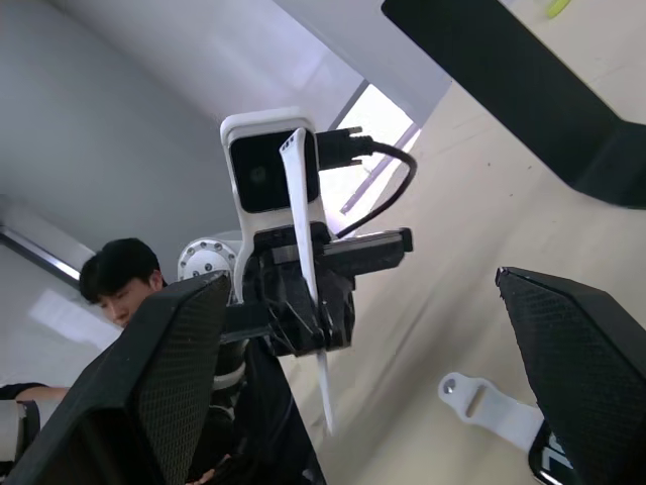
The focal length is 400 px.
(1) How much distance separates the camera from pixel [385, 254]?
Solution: Its depth is about 20.0 centimeters.
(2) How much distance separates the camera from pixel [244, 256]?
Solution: Its depth is about 20.9 centimeters.
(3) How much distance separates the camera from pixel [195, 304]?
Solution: Its depth is about 7.7 centimeters.
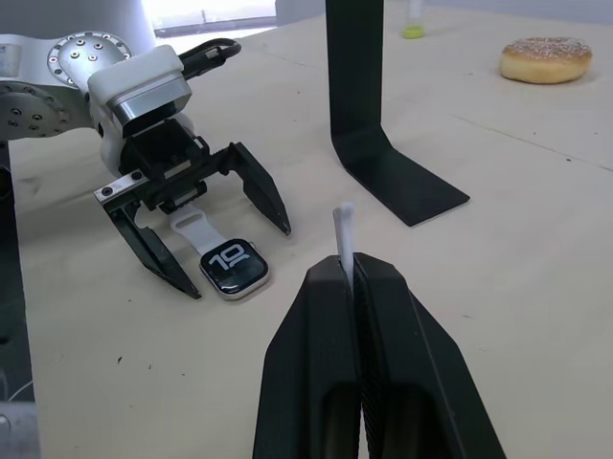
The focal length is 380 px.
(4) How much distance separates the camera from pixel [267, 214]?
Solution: Its depth is about 26.6 centimeters.
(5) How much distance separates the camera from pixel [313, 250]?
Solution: Its depth is about 24.5 centimeters.
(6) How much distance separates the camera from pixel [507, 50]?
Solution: Its depth is about 44.3 centimeters.
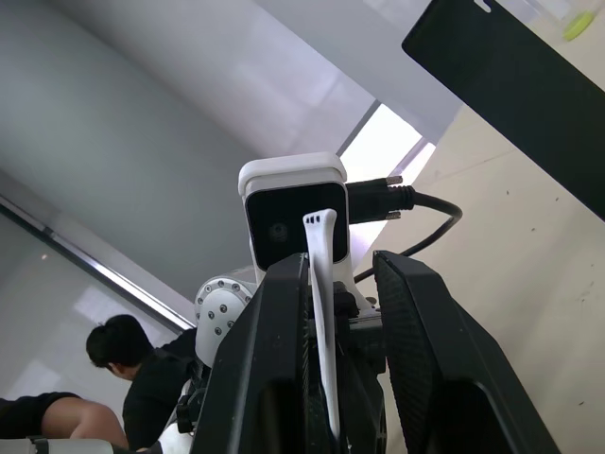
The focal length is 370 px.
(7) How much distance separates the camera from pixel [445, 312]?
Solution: Its depth is about 6.6 centimeters.
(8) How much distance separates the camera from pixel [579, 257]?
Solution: Its depth is about 23.8 centimeters.
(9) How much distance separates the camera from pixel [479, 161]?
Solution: Its depth is about 49.2 centimeters.
